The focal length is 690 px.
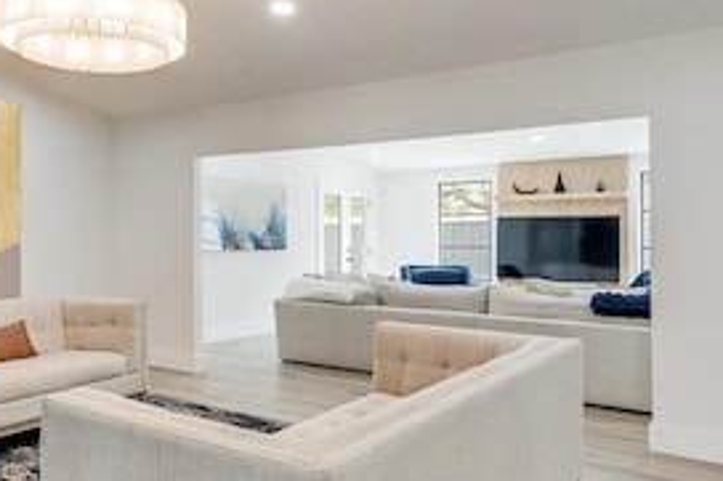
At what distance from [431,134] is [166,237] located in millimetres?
2628

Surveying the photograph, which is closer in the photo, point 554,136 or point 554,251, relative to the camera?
point 554,136

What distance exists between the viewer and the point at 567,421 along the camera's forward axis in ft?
9.79

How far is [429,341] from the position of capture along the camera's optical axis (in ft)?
11.0

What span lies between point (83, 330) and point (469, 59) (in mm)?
3206

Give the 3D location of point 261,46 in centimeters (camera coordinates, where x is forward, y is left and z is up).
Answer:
(478, 74, 136)

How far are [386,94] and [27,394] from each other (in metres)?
3.29

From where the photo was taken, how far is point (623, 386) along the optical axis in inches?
209

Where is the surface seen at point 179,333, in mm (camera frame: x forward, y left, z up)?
(6123, 1718, -859)

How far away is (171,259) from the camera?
6165mm

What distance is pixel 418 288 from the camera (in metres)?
6.30

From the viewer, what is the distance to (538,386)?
8.43 feet

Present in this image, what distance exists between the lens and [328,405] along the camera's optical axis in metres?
4.98

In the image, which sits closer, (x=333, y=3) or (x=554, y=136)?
(x=333, y=3)

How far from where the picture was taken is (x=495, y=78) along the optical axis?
4.89 m

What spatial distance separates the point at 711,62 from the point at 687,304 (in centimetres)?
135

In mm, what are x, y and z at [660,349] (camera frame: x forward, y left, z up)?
(4428, -1640, -632)

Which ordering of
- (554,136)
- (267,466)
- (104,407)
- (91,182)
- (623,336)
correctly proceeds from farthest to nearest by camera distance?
(554,136) > (91,182) > (623,336) > (104,407) > (267,466)

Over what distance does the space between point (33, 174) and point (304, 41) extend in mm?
2762

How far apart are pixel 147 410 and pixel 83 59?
208cm

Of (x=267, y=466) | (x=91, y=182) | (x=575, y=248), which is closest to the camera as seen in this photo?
(x=267, y=466)

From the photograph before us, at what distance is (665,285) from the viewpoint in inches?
173
